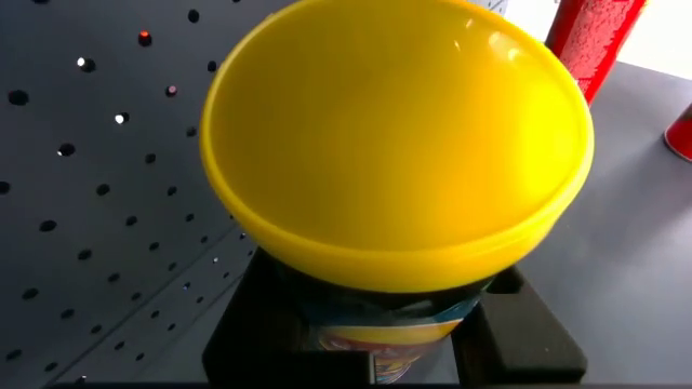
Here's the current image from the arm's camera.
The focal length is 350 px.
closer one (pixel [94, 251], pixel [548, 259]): pixel [94, 251]
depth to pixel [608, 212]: 28.9 cm
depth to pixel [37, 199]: 15.3 cm
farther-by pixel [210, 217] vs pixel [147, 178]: 4.4 cm
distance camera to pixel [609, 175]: 31.6 cm
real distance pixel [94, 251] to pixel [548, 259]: 30.1 cm
